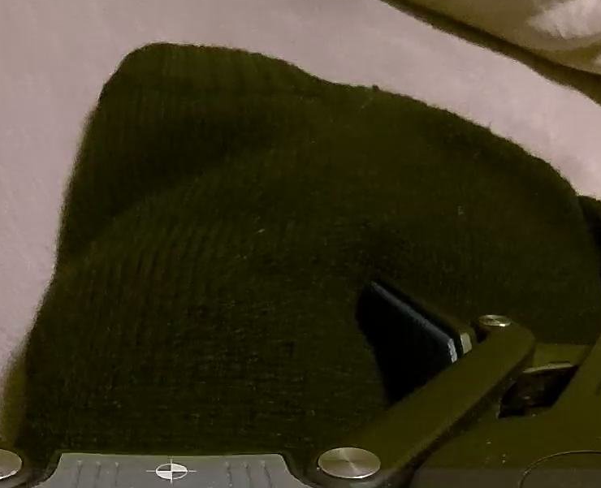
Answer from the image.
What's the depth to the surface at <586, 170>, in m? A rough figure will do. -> About 0.35 meters.
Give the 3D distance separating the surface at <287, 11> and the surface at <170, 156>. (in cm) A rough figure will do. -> About 18 centimeters.
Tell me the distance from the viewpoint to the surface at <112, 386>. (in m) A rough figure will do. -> About 0.11 meters.
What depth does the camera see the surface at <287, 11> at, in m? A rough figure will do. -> About 0.31 meters.
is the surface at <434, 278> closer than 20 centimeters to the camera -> Yep.
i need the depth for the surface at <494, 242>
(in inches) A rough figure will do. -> About 7 inches.
